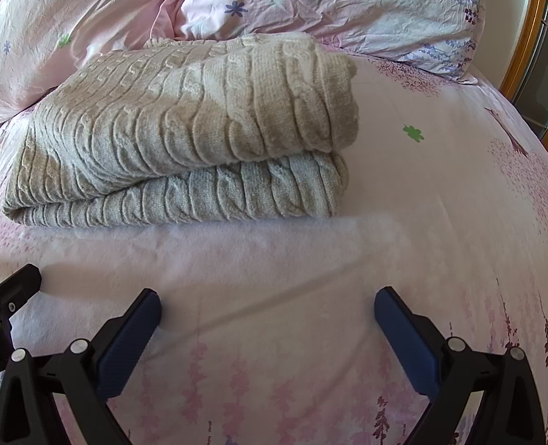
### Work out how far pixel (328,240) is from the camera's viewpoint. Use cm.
Estimated at 12.7 cm.

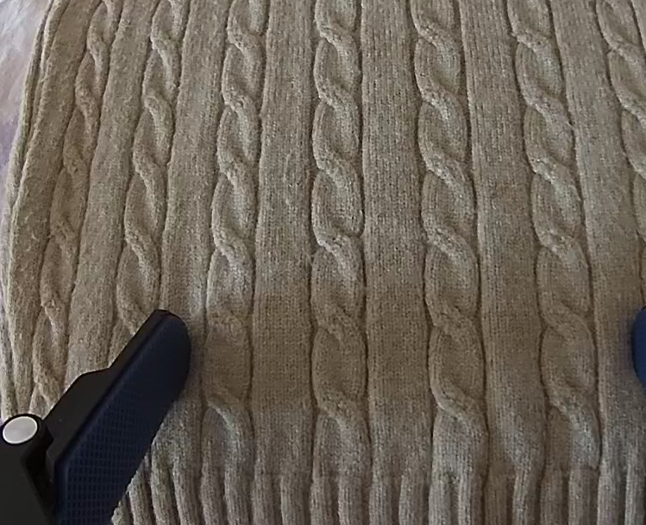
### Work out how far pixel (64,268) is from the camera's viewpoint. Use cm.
Estimated at 12.5 cm.

